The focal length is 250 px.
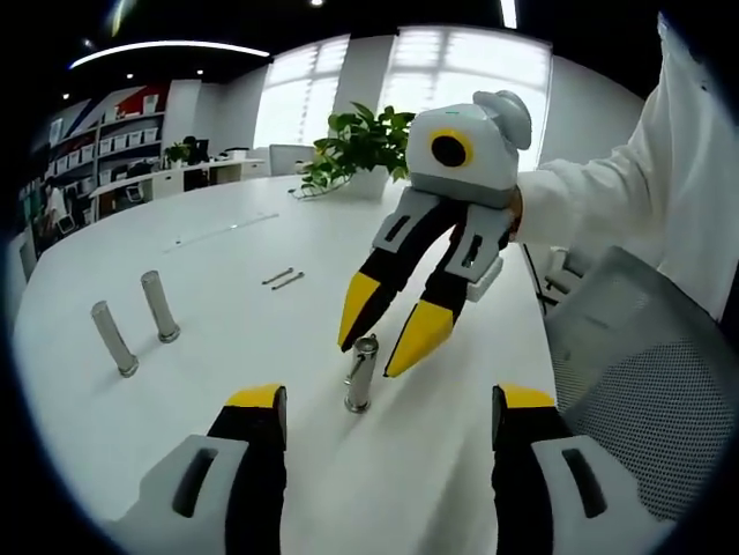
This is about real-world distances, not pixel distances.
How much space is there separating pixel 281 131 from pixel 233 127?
166.7cm

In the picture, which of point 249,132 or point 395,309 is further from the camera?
point 249,132

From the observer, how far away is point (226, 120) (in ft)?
11.748

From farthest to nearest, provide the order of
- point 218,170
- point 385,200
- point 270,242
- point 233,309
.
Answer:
point 218,170
point 385,200
point 270,242
point 233,309

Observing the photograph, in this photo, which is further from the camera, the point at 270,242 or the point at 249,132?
the point at 249,132

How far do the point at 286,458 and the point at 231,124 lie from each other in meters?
5.774

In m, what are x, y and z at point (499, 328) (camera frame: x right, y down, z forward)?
(0.143, 0.060, 0.273)

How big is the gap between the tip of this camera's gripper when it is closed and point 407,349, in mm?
26

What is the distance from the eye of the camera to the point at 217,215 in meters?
0.471

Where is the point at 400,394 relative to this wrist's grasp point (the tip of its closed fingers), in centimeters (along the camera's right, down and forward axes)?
(0.9, 3.1, 5.9)

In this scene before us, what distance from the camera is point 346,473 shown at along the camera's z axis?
0.112 meters

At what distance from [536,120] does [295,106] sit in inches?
130.75

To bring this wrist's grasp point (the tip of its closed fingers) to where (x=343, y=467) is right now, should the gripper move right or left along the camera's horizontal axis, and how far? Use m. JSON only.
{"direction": "left", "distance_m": 0.029}

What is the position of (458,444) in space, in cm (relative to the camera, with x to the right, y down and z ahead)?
(5.3, 11.7, 13.8)

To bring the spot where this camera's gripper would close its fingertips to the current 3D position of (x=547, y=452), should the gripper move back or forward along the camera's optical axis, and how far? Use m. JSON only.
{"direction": "back", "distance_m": 0.068}

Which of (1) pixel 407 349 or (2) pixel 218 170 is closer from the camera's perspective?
(1) pixel 407 349

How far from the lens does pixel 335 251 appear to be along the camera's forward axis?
388 mm

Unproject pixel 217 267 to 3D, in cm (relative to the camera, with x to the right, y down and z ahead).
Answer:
(-23.1, -1.8, 27.9)

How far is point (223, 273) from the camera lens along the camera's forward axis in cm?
27.2

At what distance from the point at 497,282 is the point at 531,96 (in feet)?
8.343

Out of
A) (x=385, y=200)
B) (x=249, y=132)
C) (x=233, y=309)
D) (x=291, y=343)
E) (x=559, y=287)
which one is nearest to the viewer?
(x=291, y=343)

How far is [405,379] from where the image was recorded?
0.618 feet

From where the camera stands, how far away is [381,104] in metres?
2.272

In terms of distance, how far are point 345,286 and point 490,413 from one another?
0.714 ft

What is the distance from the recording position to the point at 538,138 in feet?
5.695

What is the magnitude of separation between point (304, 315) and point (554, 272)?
6.003 ft

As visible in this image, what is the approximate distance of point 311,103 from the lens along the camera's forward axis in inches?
107.46
